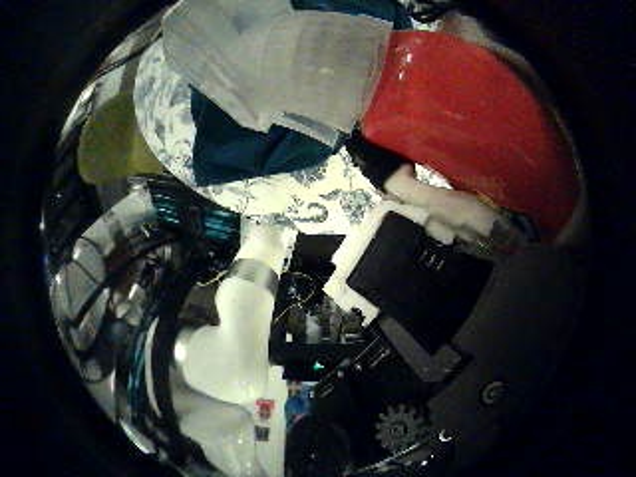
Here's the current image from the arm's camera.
Say whether the spot at <315, 257> is located less than 100 inches from the camera that shot this. -> yes
checking depth order, the spot at <195, 221> or the spot at <293, 181> nearer the camera? -> spot at <293, 181>
how far apart the spot at <315, 257> and the spot at <195, 221>
Answer in inches. -> 44
From the spot at <269, 285>, how far is the spot at <213, 163>, in inches? -> 7
Would the spot at <261, 199> be more than 6 inches from the camera in this shot? -> yes
Please tell me whether the spot at <213, 163> or the spot at <269, 285> is farther from the camera. -> spot at <269, 285>
Range to the spot at <245, 146>, in inches? -> 5
